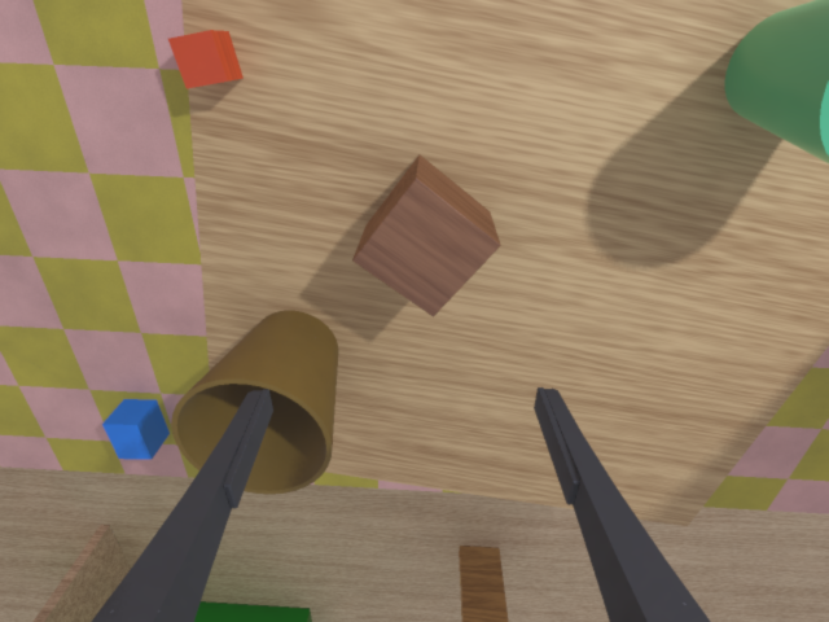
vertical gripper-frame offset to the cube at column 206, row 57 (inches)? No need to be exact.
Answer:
up: 3
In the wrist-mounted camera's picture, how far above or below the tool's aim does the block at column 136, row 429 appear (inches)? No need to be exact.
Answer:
down: 6
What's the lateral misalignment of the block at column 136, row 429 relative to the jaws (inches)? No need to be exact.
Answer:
left: 8
